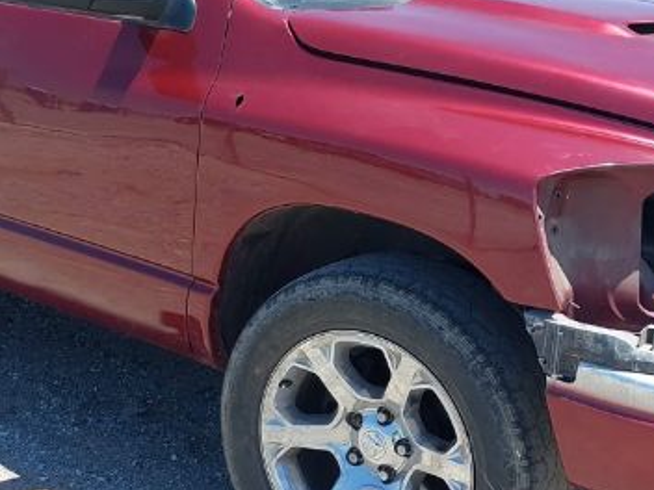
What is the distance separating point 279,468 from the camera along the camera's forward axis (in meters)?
3.22

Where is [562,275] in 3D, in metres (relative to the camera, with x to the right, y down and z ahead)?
(0.49, 0.06, 2.69)

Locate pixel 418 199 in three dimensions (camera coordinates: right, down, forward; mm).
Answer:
(201, -101, 2830)

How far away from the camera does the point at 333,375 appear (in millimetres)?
3063

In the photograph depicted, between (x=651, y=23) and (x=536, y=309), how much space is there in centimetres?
86

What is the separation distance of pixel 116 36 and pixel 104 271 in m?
0.65

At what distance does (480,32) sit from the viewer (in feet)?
9.86

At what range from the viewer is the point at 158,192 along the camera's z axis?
3.37m

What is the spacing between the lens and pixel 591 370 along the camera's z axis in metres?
2.64

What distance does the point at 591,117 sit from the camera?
272cm

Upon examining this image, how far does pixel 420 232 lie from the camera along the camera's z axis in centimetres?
291

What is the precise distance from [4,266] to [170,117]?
0.92 metres

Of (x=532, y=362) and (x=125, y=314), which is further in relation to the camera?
(x=125, y=314)

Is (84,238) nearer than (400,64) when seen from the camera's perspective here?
No

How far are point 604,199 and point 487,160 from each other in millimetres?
254

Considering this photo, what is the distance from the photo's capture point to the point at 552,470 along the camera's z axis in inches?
111

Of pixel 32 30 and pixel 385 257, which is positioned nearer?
pixel 385 257

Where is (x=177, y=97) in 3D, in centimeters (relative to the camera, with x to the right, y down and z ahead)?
(-39, -38, 329)

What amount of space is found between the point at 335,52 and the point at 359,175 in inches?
13.1

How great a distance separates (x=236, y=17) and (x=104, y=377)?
71.9 inches

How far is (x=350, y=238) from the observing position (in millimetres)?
3407
